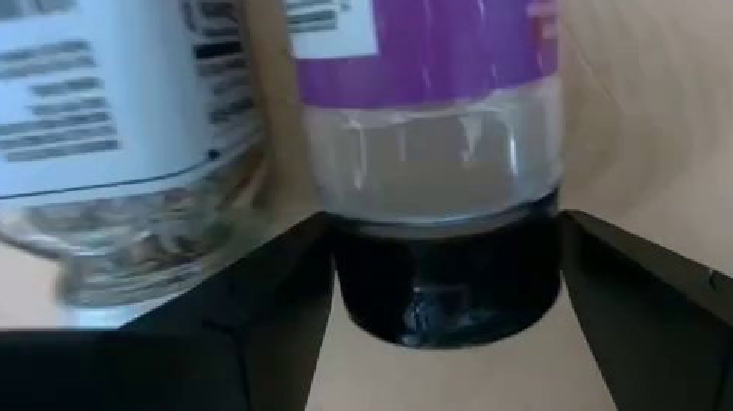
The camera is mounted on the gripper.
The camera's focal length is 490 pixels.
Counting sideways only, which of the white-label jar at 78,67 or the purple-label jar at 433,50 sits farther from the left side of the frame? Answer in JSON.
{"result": "the purple-label jar"}
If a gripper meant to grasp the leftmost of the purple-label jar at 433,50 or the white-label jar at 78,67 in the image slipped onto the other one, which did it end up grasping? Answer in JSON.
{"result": "the purple-label jar"}
